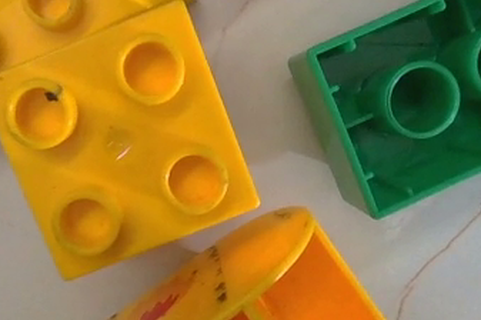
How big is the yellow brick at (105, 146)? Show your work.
True size ≈ 3.0 cm
Edges: (20, 181), (219, 102)
Size in pixels = sqrt((219 - 20)^2 + (181 - 102)^2) = 214 px
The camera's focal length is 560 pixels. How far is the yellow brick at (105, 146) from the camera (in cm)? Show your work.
Depth = focal length * true size / size in pixels = 560 * 3.0 / 214 = 7.9 cm
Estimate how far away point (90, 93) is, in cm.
7.7
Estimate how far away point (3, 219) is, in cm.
11.9
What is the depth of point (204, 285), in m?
0.095
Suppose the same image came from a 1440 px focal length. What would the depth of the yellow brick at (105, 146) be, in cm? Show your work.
Depth = focal length * true size / size in pixels = 1440 * 3.0 / 214 = 20.2 cm
